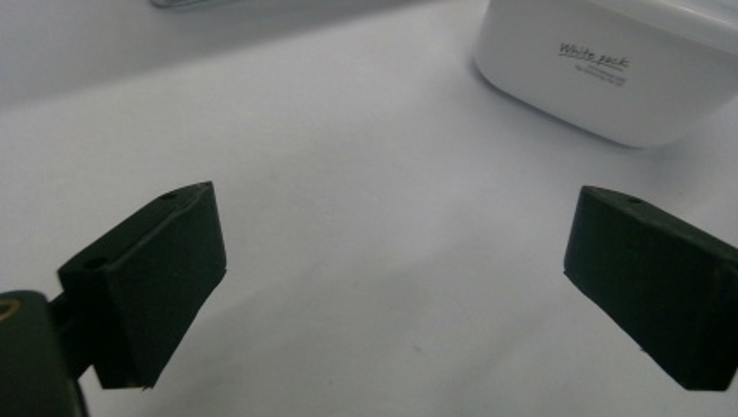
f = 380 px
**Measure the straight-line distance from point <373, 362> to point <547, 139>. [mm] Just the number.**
129

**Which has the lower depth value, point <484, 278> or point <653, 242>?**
point <653, 242>

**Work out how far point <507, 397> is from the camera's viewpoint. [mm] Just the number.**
116

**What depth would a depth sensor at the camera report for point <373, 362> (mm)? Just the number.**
117

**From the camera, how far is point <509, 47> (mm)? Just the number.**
167

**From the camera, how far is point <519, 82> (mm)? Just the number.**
177

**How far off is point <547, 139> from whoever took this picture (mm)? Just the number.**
176

